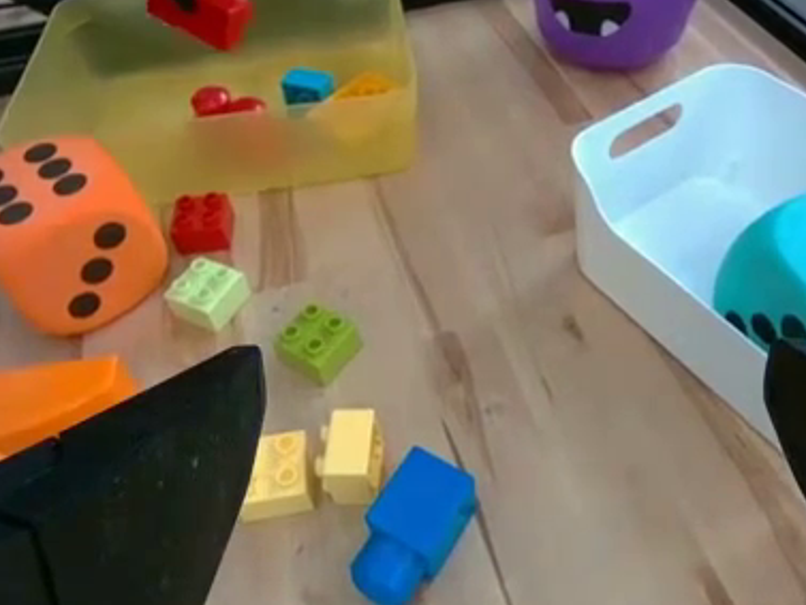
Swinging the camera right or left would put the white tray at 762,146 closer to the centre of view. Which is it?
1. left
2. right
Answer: 2.
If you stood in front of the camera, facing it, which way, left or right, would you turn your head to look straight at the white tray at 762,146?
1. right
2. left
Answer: 2.
